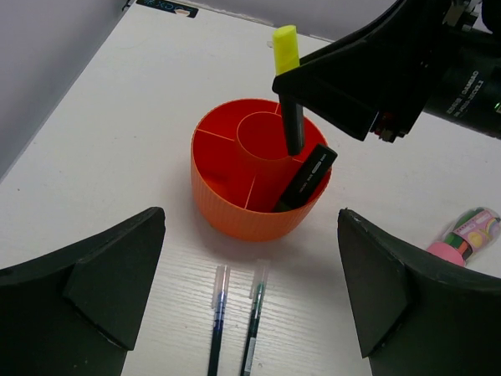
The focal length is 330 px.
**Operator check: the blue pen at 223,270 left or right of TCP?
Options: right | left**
left

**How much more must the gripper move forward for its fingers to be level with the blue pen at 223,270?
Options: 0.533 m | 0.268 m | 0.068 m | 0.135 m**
0.068 m

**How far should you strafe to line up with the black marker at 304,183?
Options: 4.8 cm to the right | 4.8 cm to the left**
4.8 cm to the right

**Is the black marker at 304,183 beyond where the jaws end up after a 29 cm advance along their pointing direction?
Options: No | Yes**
No

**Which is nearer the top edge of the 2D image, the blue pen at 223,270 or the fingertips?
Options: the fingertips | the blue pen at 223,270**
the fingertips

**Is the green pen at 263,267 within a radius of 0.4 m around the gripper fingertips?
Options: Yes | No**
Yes

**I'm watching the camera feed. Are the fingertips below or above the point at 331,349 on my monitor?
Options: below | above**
above

